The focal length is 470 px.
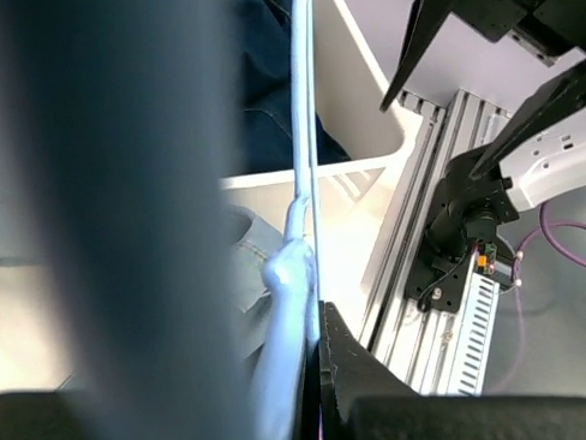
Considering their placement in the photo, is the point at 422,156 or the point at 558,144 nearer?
the point at 558,144

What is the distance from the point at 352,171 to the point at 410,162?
11.33 inches

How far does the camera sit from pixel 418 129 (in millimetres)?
729

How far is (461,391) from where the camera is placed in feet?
1.644

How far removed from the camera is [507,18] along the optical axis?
27.0 centimetres

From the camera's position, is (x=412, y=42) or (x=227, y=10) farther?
(x=227, y=10)

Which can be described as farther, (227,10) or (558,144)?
(227,10)

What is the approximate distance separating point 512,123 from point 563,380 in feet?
1.287

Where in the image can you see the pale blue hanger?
(302, 137)

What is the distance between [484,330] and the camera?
0.549 m

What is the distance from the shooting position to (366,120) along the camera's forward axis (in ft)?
1.733

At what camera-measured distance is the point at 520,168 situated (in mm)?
460

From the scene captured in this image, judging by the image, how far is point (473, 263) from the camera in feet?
1.964

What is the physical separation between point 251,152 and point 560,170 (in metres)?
0.306

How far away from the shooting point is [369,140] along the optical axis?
526mm

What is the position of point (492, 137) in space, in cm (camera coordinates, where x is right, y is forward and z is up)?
(32.0, 73.6, 13.1)

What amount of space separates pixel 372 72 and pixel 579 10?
28.3 centimetres

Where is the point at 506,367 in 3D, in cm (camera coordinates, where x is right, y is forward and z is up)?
(25.2, 52.8, -17.4)
